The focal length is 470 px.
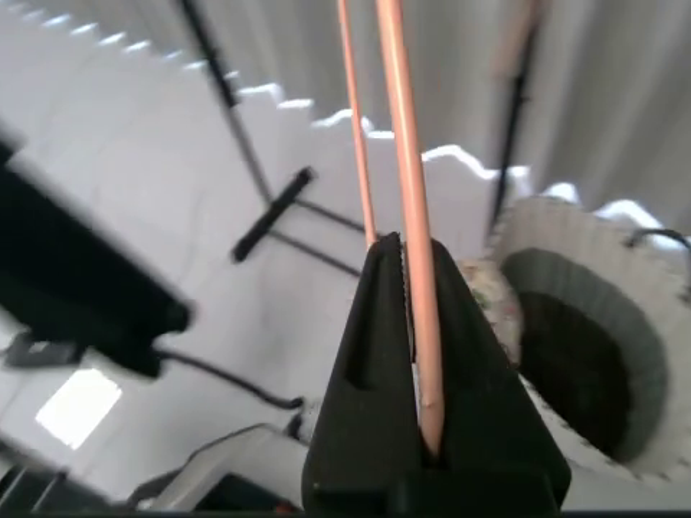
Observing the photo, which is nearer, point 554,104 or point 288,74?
point 554,104

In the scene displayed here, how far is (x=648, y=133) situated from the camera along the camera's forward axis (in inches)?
46.80

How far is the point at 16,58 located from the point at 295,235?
1.783 meters

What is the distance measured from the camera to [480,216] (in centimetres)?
143.2

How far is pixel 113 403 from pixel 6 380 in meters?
0.355

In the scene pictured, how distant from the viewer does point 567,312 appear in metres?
1.090

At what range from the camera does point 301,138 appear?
5.611ft

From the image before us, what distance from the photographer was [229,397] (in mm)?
1252

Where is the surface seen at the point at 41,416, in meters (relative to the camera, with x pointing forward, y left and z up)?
(1.294, 0.832, -0.432)

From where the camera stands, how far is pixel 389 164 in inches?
62.51

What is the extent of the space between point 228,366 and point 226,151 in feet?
2.675

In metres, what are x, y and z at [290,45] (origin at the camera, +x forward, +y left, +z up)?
(1.637, 0.193, 0.750)

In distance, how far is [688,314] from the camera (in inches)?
29.28

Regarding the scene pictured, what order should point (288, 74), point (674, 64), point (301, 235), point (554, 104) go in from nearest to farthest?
point (674, 64)
point (554, 104)
point (301, 235)
point (288, 74)

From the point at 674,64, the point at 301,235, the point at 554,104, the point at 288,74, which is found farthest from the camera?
the point at 288,74

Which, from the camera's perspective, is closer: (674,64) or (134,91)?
(674,64)

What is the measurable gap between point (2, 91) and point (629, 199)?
2563mm

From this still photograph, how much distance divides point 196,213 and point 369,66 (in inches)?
29.73

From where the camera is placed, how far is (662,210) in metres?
1.323

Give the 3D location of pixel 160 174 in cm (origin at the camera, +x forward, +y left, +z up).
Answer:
(171.8, 67.1, 30.7)

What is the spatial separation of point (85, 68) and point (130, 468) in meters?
1.762

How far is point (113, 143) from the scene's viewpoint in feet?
6.023

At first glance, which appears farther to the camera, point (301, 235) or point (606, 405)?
point (301, 235)
